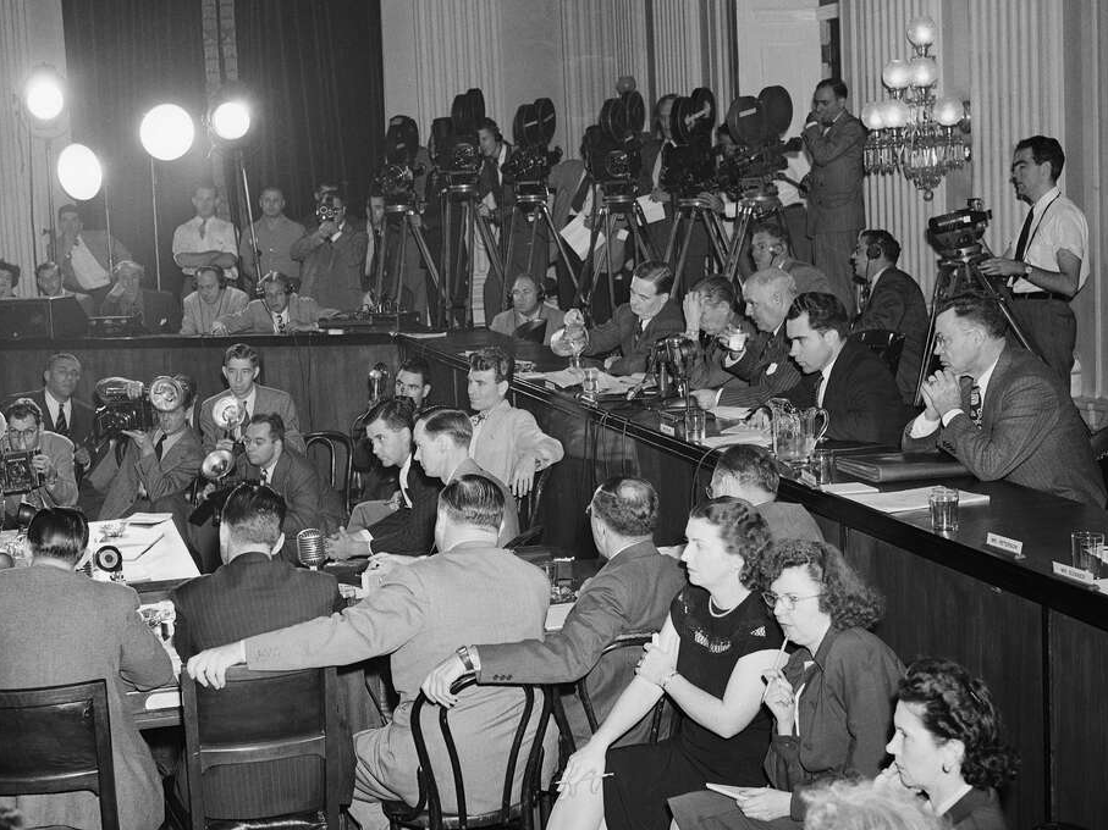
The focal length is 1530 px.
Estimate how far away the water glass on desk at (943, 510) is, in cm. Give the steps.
Edge pixels: (945, 486), (942, 534)
Physical size ≈ 11.4 cm
Apparent size = √((945 − 942)² + (534 − 486)²) = 48 px
Depth = focal length × physical size ÷ apparent size = 1530 × 11.4 ÷ 48 = 363.4 cm
